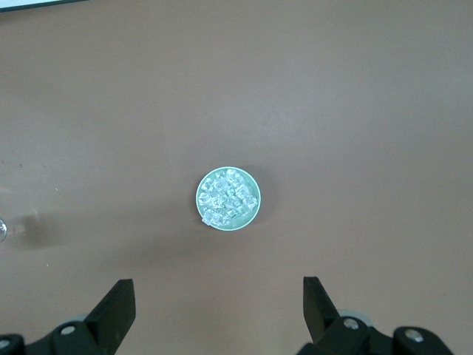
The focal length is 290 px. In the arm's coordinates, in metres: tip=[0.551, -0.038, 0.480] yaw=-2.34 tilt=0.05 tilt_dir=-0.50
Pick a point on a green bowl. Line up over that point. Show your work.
Green bowl: at (240, 222)
Where the gripper would land: (233, 191)
Offset right in the picture ≈ 0.015 m
Offset up in the picture ≈ -0.065 m
Picture right, in the arm's axes = (cos(yaw), sin(yaw)) = (cos(-2.34), sin(-2.34)) = (-0.696, -0.718)
Picture up, in the arm's axes = (-sin(yaw), cos(yaw)) = (0.718, -0.696)
Move = offset right × picture right + offset up × picture up = 0.015 × (-0.696, -0.718) + (-0.065) × (0.718, -0.696) = (-0.057, 0.034) m
Goal = tip + move = (0.551, -0.038) + (-0.057, 0.034) = (0.494, -0.004) m
Length of the move = √((-0.057)² + 0.034²) = 0.066 m
Lined up before moving (within 0.02 m)? 0.066 ≥ 0.02, so no
